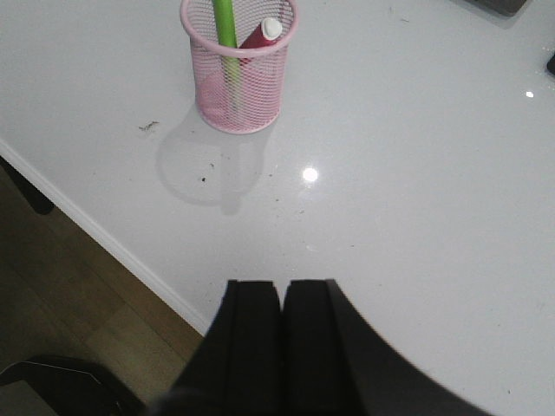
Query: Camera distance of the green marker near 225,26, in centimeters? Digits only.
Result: 34.5
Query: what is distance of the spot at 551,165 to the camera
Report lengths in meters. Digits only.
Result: 0.407
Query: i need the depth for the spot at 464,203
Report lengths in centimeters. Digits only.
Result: 37.9
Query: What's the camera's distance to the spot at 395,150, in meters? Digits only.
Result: 0.401
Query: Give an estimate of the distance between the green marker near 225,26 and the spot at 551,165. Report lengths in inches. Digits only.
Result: 12.8
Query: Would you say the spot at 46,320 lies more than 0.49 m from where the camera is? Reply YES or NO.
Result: YES
